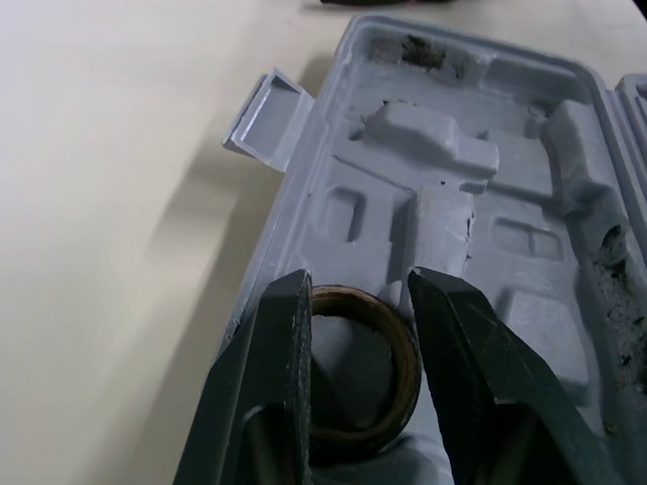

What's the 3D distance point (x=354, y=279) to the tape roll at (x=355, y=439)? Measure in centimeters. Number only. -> 4.5
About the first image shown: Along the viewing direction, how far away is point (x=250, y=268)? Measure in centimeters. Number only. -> 10.5
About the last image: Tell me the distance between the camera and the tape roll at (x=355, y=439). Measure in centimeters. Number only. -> 8.5
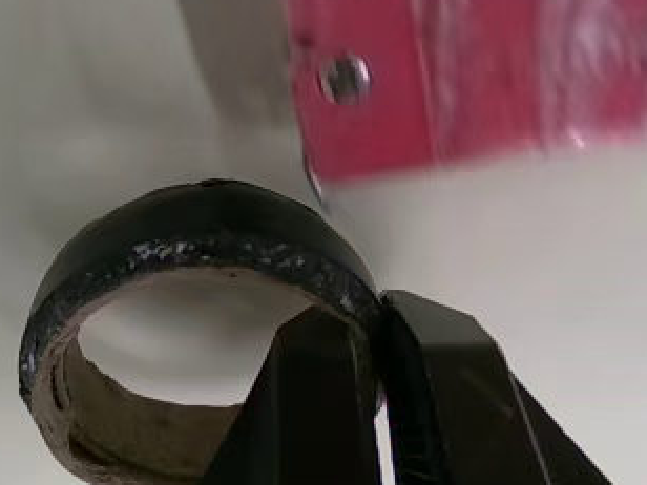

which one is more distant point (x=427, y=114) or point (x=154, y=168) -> point (x=154, y=168)
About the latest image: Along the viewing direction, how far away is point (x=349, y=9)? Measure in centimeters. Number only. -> 6.8
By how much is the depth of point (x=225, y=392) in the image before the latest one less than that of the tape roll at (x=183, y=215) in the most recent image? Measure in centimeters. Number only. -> 2.1
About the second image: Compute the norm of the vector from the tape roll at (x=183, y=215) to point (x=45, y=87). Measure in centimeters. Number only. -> 2.4
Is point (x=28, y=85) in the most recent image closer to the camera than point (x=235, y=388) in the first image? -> no
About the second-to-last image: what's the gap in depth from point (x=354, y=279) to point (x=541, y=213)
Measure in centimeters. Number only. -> 2.9
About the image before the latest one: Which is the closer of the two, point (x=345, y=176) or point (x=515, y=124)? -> point (x=345, y=176)
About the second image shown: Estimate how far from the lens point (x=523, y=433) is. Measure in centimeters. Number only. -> 7.0
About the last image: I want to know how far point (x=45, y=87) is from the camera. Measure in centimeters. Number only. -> 9.1
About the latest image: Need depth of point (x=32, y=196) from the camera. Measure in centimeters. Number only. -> 10.0
